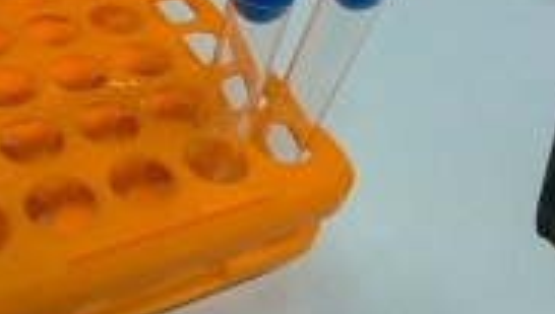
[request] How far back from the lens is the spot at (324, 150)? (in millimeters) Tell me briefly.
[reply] 198 millimeters or so.
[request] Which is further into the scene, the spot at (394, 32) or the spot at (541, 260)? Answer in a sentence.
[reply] The more distant is the spot at (394, 32).
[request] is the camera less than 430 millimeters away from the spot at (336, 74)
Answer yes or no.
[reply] yes
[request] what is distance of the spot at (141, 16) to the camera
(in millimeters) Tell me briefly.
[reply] Maybe 220 millimeters.
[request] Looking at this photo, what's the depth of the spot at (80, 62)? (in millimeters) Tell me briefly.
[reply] Estimated at 197 millimeters.
